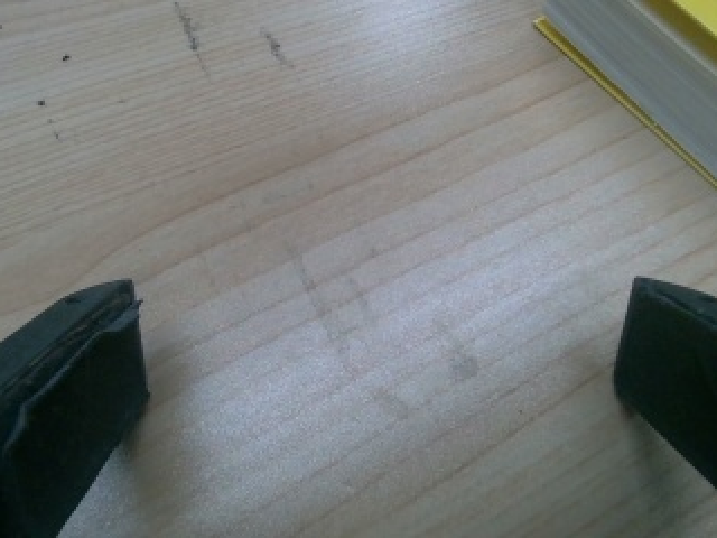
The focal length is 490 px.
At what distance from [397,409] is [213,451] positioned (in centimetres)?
3.6

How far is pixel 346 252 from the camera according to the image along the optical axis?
109mm

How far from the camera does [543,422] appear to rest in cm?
9.6

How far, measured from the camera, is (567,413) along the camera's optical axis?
97 mm

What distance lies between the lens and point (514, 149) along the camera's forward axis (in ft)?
0.409

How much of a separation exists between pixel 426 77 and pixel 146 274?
0.090 meters

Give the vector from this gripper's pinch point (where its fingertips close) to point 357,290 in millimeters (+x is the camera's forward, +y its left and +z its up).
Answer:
(-8, 3, 2)

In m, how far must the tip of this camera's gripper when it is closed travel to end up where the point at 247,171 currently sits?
0.043

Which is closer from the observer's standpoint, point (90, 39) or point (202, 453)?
point (202, 453)

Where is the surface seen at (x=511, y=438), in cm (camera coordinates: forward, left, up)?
(9.4, -2.9, -3.2)

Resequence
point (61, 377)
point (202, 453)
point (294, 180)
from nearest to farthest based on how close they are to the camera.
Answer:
1. point (61, 377)
2. point (202, 453)
3. point (294, 180)

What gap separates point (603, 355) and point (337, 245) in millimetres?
60

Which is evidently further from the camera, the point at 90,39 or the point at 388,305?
the point at 90,39

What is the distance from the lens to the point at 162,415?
92 mm

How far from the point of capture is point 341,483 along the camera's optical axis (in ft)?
0.291

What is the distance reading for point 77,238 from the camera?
0.107m

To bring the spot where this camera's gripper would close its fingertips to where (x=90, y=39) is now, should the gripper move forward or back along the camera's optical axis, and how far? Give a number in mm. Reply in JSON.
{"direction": "forward", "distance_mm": 22}

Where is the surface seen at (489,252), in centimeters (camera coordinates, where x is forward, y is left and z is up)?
(11.1, -2.9, 0.4)

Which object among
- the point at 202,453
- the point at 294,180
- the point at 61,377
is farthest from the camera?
the point at 294,180

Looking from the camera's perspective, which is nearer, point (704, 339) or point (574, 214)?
point (704, 339)

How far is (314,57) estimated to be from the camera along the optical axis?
136mm

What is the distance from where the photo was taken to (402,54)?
138 mm

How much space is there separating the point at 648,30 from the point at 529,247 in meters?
0.059

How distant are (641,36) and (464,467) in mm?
108

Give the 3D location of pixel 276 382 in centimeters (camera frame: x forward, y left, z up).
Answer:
(9.6, 1.6, -2.3)

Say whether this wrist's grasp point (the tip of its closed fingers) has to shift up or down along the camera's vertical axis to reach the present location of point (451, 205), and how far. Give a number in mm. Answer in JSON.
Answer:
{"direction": "up", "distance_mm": 21}

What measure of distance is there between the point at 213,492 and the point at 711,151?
0.437 ft
